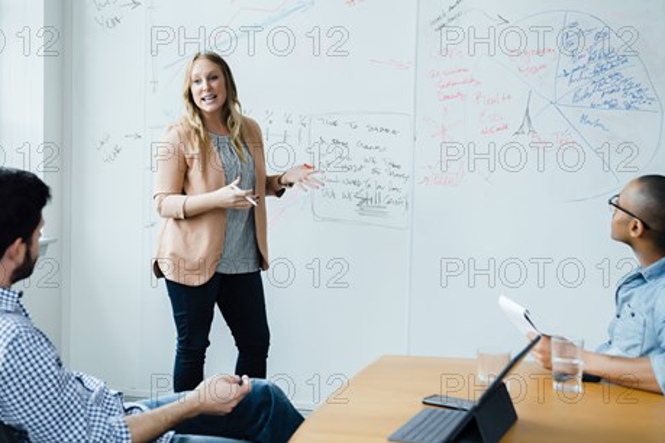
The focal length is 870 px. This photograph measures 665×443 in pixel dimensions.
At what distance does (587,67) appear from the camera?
3680 mm

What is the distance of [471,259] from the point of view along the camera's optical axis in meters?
3.81

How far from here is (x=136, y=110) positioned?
4028 millimetres

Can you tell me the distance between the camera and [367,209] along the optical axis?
12.7 ft

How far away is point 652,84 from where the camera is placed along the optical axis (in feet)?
11.9

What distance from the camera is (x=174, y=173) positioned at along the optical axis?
10.8 feet

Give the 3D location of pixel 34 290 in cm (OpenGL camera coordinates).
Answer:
(-134, -31, -387)

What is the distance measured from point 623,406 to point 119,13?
2.99 meters

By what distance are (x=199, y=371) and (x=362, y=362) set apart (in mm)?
825

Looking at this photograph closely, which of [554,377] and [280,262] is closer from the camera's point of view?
[554,377]

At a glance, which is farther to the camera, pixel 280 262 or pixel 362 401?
pixel 280 262

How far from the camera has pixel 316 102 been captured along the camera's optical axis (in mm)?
3866

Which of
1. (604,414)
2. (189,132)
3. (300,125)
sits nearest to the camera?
(604,414)

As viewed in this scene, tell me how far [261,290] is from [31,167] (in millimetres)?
1299

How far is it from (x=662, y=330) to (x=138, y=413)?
1204mm

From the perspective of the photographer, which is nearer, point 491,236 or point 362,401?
point 362,401

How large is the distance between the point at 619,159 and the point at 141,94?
213 centimetres

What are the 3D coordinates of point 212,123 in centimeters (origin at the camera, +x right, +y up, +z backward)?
(-47, 38, -338)

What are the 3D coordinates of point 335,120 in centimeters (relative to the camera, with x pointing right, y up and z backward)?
(1, 45, -385)

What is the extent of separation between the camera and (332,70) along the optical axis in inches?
151

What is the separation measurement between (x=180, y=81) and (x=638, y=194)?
236cm

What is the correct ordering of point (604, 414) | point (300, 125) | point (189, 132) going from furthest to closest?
point (300, 125), point (189, 132), point (604, 414)

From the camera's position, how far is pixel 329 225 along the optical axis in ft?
12.8
